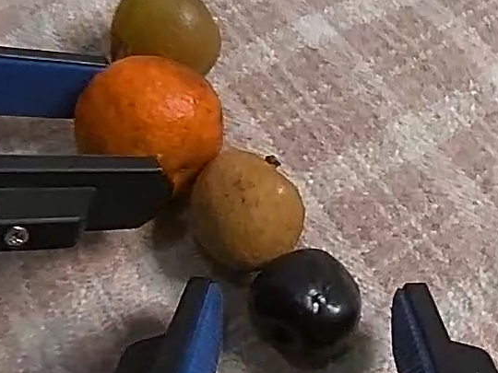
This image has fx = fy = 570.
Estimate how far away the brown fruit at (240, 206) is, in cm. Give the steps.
True size ≈ 2.7 cm
Opposite edges: (208, 163), (277, 256)
Size in pixels = √((277 - 208)² + (256 - 163)²) = 116 px
Depth = focal length · true size / size in pixels = 570 · 2.7 / 116 = 13.3 cm
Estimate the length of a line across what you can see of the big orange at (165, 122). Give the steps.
True size ≈ 3.7 cm
Opposite edges: (84, 88), (220, 145)
Size in pixels = √((220 - 84)² + (145 - 88)²) = 147 px
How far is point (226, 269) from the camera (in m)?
0.141
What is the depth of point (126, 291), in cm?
13.5
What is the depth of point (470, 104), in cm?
16.7
